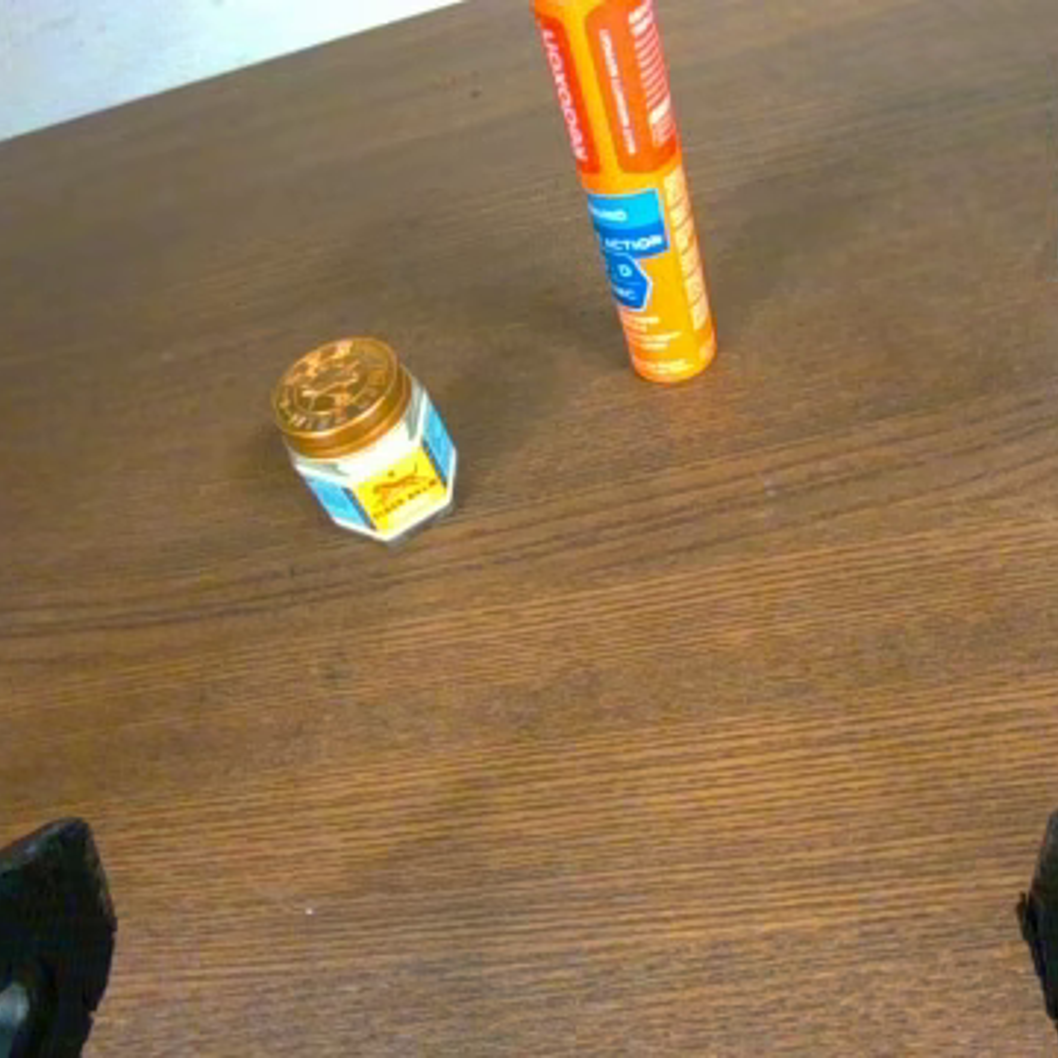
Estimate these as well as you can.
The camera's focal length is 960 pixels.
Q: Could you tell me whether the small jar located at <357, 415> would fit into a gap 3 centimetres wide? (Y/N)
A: N
